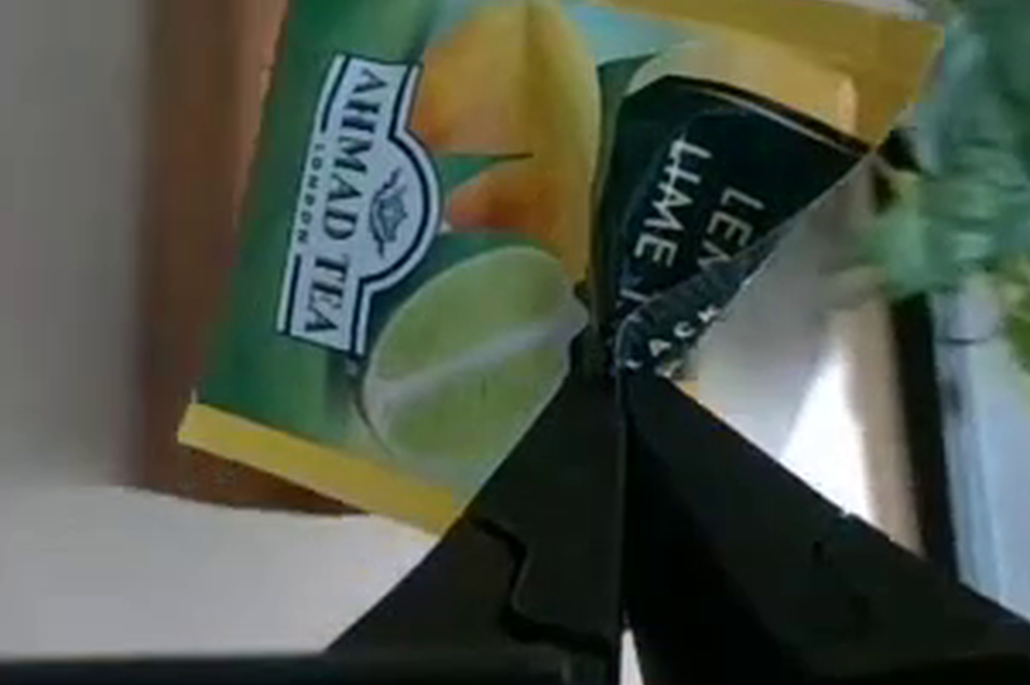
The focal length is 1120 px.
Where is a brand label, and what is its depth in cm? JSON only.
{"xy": [364, 210], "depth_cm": 12.5}
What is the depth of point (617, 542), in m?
0.073
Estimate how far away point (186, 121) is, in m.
0.201
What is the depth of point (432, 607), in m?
0.063
